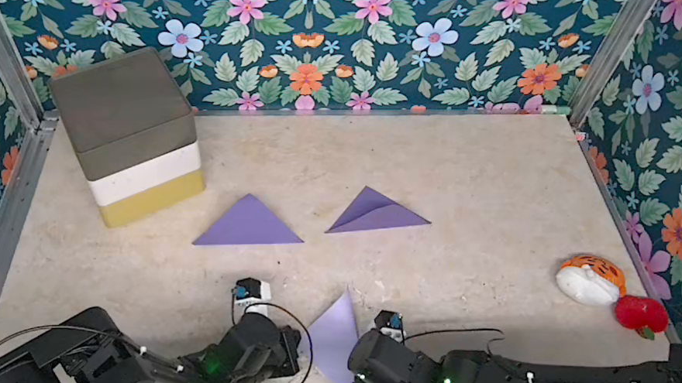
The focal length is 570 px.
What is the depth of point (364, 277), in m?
0.98
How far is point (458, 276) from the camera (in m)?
0.99
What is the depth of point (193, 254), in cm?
101.4
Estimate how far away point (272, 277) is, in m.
0.98
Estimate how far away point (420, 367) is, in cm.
66.3
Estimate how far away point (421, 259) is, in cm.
101.9
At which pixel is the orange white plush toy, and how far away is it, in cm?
(587, 278), 90.8 cm
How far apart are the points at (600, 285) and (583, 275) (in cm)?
2.7
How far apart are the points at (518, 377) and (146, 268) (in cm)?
63.7
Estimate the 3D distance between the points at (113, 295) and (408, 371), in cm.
53.7
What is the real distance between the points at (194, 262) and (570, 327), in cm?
63.8
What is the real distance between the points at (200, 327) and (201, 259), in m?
0.12
